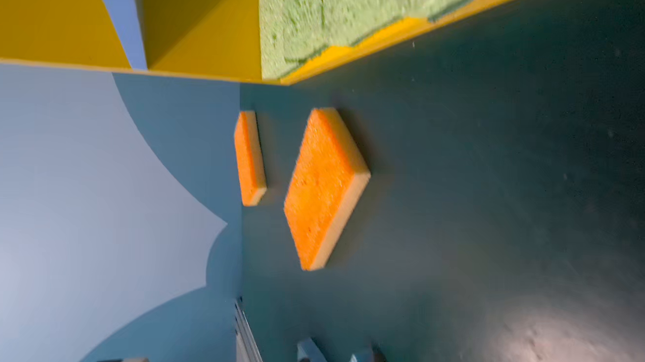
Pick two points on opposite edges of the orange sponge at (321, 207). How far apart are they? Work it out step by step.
True span ≈ 12.1 cm
Edge pixels: (304, 269), (345, 126)
Span in pixels = √((345 - 304)² + (269 - 126)²) = 149 px
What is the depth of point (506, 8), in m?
0.133
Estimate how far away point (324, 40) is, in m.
0.204
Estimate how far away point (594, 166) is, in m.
0.108
